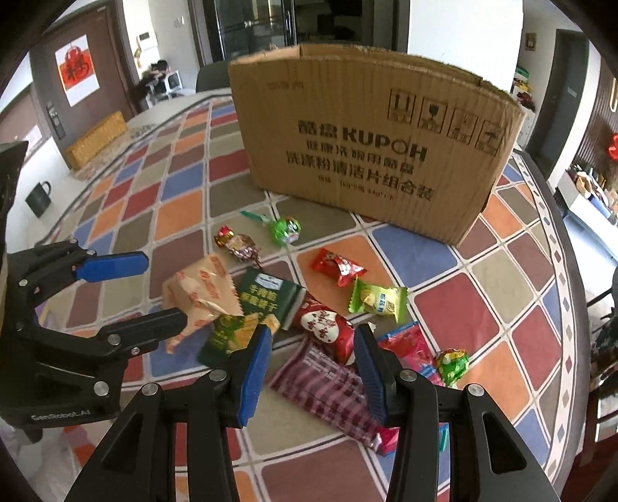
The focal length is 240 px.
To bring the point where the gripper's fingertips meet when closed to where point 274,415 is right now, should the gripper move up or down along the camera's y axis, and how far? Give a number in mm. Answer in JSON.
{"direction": "down", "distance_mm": 62}

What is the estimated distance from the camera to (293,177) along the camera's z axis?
0.721 feet

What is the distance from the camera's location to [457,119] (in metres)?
0.108

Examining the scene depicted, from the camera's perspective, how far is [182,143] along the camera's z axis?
0.374 meters

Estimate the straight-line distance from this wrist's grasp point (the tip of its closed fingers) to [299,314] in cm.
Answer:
3.2

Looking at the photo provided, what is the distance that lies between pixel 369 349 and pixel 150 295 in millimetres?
203

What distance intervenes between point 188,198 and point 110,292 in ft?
0.494

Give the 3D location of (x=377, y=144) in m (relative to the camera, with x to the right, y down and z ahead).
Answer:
(0.047, -0.088, 0.153)

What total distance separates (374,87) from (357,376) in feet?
0.613

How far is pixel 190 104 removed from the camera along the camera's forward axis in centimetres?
57.8

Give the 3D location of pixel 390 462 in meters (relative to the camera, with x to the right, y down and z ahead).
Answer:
(0.051, 0.127, 0.109)

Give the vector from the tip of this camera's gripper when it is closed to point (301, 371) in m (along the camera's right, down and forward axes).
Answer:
(-0.008, 0.032, 0.014)

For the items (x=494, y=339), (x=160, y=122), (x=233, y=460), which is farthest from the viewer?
(x=160, y=122)

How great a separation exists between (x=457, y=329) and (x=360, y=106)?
0.180 metres

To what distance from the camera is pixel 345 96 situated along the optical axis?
0.130m

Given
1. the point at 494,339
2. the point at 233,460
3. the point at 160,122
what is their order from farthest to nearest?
1. the point at 160,122
2. the point at 494,339
3. the point at 233,460

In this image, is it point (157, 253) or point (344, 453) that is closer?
point (344, 453)

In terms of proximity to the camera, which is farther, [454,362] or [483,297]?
[483,297]

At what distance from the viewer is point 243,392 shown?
0.070 m

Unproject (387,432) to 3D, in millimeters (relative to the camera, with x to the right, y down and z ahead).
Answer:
(45, 99, 111)

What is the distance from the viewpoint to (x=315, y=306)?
6.27 inches

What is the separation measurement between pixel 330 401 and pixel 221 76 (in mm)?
1087

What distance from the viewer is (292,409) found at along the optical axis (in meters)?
0.136

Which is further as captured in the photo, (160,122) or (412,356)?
(160,122)

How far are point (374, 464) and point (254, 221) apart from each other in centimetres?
23.3

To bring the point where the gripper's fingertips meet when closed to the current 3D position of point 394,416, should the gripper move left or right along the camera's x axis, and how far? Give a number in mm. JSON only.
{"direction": "right", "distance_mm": 24}

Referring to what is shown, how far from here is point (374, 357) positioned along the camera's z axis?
8.2cm
